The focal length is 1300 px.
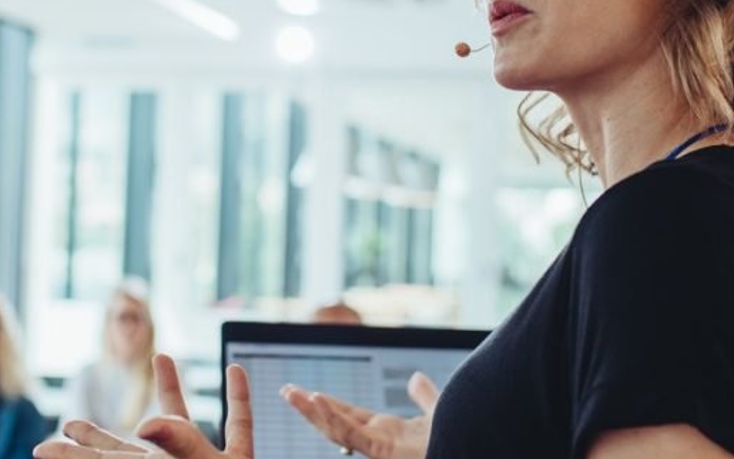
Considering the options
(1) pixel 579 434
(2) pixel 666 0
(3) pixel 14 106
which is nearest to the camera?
(1) pixel 579 434

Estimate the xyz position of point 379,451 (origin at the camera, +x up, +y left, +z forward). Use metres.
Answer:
(-0.22, -0.01, 1.29)

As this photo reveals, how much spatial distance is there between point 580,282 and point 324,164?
31.3ft

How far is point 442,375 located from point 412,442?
1.15ft

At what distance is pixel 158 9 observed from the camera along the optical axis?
860 cm

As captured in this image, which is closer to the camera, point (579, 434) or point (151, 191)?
point (579, 434)

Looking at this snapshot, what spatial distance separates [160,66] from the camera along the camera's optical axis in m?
10.5

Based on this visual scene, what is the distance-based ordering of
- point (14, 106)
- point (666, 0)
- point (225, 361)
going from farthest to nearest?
point (14, 106) → point (225, 361) → point (666, 0)

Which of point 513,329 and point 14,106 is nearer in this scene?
point 513,329

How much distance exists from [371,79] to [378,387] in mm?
8879

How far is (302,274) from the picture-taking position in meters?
10.5

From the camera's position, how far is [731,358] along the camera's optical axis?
76 cm

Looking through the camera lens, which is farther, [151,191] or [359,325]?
[151,191]

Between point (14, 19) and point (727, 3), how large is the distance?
30.0 feet

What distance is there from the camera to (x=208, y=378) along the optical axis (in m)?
7.93

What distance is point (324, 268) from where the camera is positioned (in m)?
10.3

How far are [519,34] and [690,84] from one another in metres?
0.13

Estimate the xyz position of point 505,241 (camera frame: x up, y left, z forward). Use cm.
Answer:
(-9, -106, 1007)

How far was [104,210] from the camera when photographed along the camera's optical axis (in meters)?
10.7

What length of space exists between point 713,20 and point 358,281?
9633mm

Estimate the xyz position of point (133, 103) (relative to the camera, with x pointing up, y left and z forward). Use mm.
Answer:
(1053, 1953, 10768)

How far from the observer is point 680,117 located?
37.0 inches

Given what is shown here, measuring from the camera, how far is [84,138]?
35.1 ft
